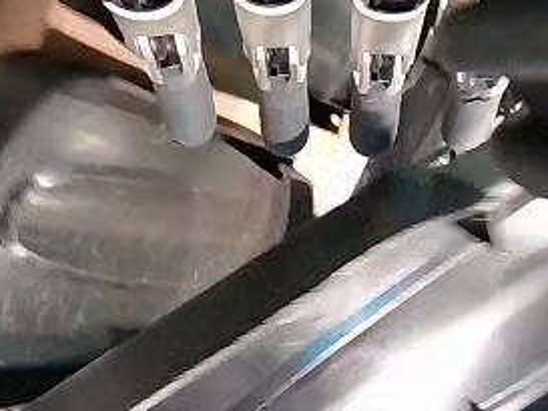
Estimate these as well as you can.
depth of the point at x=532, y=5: 5.5cm
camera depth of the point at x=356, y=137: 17.5cm
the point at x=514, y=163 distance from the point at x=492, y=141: 0.6cm
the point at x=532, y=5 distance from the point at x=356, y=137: 12.0cm
